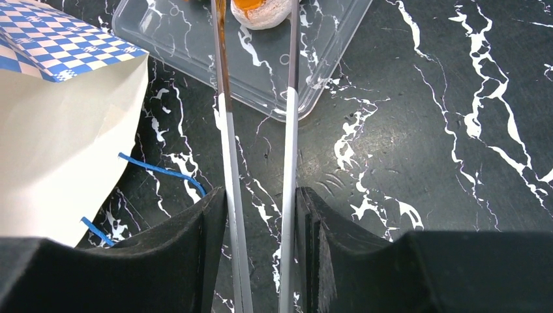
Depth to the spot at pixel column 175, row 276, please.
73 millimetres.
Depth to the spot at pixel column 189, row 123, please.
292 millimetres.
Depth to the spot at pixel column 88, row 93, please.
320 millimetres.
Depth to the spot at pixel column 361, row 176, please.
247 millimetres.
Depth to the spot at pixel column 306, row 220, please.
117 millimetres.
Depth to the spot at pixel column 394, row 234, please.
235 millimetres.
